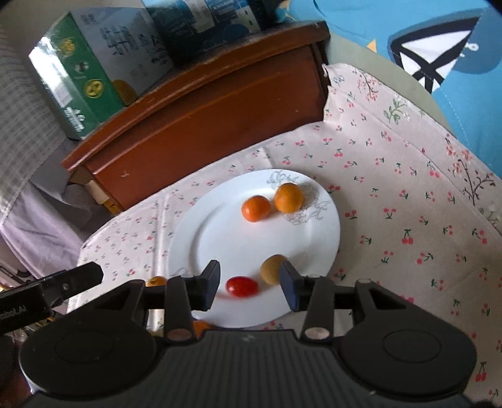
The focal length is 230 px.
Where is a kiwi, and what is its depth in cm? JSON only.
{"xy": [269, 269], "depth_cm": 20.2}
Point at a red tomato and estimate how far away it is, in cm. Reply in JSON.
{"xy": [239, 287], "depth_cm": 20.9}
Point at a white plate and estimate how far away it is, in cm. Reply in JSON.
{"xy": [215, 230], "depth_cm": 29.1}
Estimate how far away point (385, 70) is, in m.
0.18
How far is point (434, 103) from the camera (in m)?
0.13
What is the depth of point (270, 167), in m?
0.34
